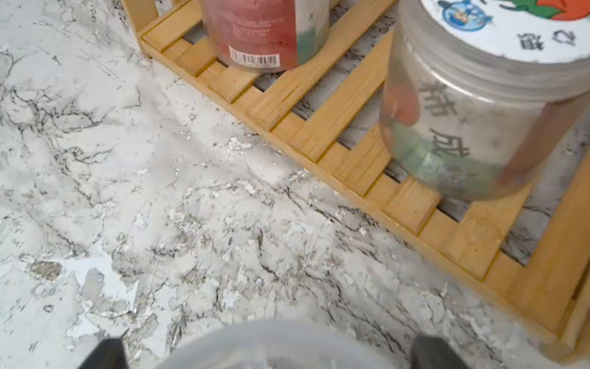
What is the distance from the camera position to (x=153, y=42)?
0.920ft

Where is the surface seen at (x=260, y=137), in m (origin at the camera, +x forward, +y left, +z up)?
(0.272, 0.022, 0.028)

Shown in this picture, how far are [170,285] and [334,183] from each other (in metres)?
0.10

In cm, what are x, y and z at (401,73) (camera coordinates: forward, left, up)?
(19.5, -4.6, 4.6)

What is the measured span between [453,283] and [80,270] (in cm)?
18.9

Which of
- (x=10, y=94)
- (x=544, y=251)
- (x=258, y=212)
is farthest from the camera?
(x=10, y=94)

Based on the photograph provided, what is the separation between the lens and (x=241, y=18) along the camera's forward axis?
233mm

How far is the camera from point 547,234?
0.730ft

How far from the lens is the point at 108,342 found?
0.10 meters

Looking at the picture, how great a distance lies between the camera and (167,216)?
0.25 meters

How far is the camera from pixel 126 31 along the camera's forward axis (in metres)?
0.32

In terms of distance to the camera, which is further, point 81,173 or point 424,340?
point 81,173

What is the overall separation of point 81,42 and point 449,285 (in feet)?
0.94

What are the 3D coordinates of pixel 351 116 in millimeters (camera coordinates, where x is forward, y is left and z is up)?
(254, -31, 37)

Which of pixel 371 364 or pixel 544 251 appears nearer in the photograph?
pixel 371 364

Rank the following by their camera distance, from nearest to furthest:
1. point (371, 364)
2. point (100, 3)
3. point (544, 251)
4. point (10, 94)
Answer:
point (371, 364), point (544, 251), point (10, 94), point (100, 3)

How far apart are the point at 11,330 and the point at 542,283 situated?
249mm

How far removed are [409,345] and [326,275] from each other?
47 millimetres

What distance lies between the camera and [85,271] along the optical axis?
235mm

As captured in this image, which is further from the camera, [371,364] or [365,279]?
[365,279]

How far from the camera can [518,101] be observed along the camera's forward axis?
6.46 inches

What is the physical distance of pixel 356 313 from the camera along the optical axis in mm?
226

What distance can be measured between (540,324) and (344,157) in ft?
0.35
